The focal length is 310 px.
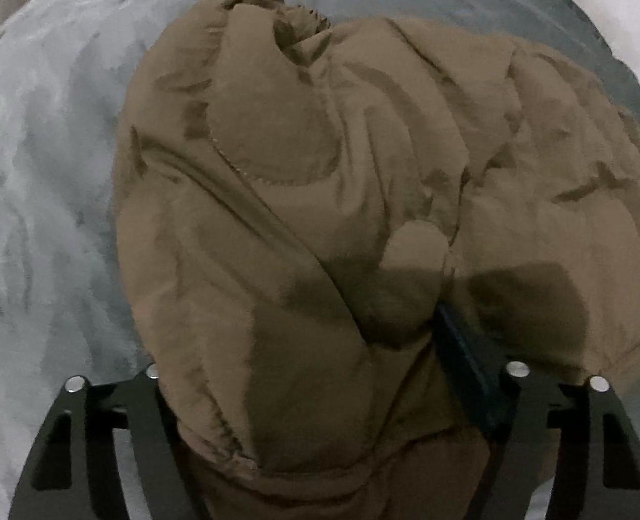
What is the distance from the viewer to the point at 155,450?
51 millimetres

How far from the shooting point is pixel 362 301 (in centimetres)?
9.6

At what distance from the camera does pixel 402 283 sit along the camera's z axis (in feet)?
0.316

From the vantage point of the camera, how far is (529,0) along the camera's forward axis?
396 millimetres

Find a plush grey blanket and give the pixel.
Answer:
(34, 169)

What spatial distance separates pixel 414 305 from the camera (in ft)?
0.317

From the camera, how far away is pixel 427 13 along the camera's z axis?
0.225 metres

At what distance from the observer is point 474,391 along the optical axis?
0.237 ft

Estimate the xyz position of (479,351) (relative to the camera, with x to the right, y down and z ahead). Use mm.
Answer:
(46, 28, 81)

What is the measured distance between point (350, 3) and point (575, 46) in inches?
18.96

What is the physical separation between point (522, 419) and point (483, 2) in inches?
20.67

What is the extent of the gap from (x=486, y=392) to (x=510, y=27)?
44.1 centimetres

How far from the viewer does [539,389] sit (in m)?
0.061

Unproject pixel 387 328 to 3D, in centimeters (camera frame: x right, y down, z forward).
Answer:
(2.1, 2.2, 9.7)
